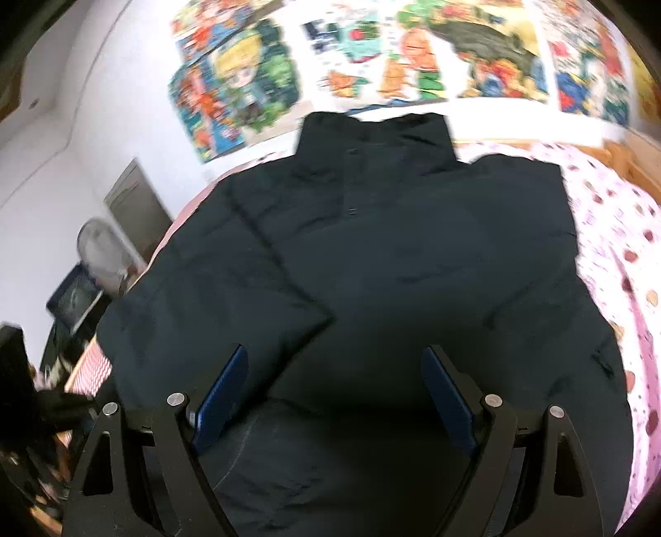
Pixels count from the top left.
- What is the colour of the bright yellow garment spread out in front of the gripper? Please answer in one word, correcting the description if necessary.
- Black
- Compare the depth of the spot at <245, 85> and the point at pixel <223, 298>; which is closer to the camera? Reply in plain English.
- The nearer to the camera, of the spot at <245, 85> and the point at pixel <223, 298>, is the point at pixel <223, 298>.
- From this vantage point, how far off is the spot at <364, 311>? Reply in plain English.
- The spot at <364, 311> lies at roughly 164mm from the camera.
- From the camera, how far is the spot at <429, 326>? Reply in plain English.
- The scene depth at the spot at <429, 326> is 144mm.
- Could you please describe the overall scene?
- A dark garment with a high collar lies spread over a pink and white patterned fabric, and two gripper jaws with blue inner pads reach in from the bottom of the view. Several colourful illustrated pictures are displayed on the white wall behind it. A fan-like round object and some dark items are visible on the left.
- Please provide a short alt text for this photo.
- A robotic gripper faces a dark garment laid out on patterned pink and white fabric, with colourful pictures on the wall beyond.
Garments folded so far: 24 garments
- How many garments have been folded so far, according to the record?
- According to the record, 24 garments have been folded so far.
